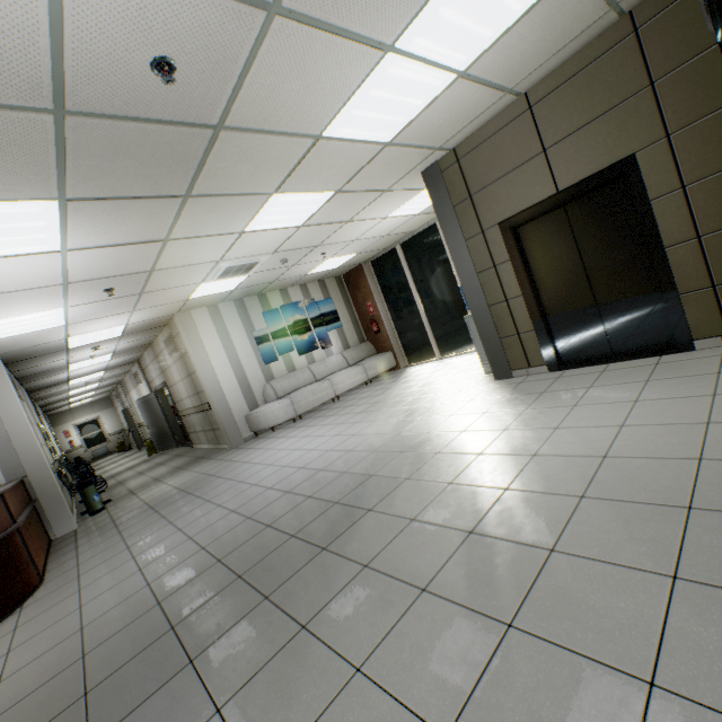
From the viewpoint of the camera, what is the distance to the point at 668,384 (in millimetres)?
3242

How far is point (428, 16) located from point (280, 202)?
252 cm

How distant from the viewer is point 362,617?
1.92 m

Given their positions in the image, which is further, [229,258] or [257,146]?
[229,258]

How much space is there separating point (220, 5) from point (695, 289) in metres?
4.59

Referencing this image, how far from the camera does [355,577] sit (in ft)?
7.44

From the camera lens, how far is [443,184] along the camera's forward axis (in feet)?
16.7

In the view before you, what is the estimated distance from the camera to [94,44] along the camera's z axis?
1.86 meters

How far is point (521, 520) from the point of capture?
7.22ft

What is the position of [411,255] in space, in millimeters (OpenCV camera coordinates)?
(1305, -2742, 9383)

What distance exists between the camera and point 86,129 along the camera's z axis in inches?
92.5

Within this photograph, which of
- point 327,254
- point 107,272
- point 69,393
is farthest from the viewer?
point 69,393

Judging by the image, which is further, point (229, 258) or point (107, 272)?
point (229, 258)

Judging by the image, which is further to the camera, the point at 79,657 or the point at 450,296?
the point at 450,296

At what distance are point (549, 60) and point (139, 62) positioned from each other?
3.78 m

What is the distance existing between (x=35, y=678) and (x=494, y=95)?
6426 millimetres

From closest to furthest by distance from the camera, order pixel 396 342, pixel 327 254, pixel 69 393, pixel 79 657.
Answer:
1. pixel 79 657
2. pixel 327 254
3. pixel 396 342
4. pixel 69 393

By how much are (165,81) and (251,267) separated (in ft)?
14.9

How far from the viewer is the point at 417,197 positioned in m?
6.43

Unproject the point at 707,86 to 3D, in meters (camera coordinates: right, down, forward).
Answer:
(3.02, -2.39, 3.15)

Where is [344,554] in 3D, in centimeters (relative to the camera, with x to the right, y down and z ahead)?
(-12, 137, 255)

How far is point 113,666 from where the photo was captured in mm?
2307

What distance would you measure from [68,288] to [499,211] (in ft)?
18.6
